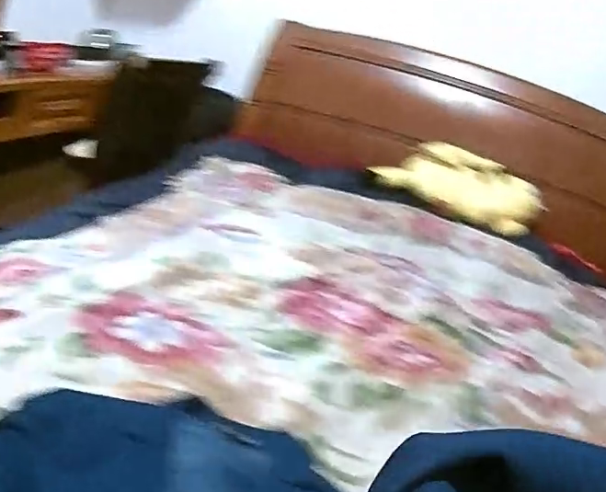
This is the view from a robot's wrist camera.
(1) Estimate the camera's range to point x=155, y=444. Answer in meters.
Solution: 0.471m
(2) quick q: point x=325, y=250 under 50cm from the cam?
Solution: no
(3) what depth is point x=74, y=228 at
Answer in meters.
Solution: 1.057m
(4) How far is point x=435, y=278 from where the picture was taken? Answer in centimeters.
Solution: 117.5cm
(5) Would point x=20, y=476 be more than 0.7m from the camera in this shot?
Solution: no
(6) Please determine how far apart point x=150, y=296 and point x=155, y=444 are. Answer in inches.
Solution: 14.8in
